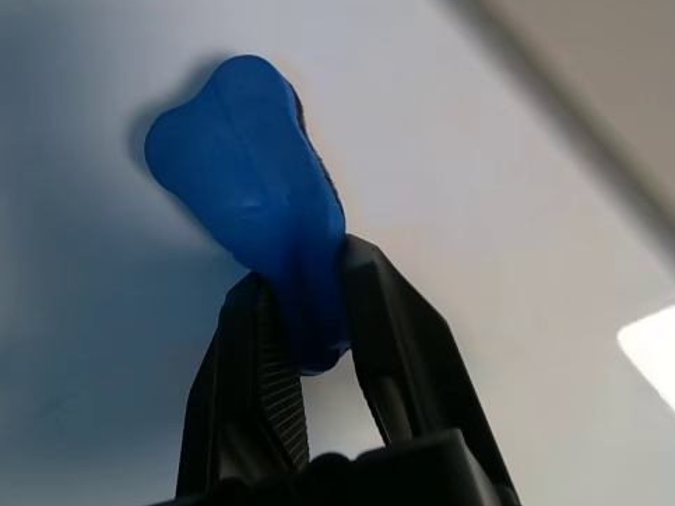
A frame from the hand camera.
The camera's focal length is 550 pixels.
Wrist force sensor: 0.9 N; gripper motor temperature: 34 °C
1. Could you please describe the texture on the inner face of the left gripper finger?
Parallel ridges
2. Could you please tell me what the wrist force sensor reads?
The wrist force sensor reads 0.9 N.
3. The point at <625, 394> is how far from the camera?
16.4 cm
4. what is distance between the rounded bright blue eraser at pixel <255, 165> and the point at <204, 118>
1.7 cm
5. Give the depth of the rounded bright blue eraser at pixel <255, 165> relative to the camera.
11.9 cm
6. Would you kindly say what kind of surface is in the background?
A smooth, whitish, shiny surface
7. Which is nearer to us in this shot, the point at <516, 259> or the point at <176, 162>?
the point at <176, 162>
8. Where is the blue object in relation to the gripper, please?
Between the gripper's fingers
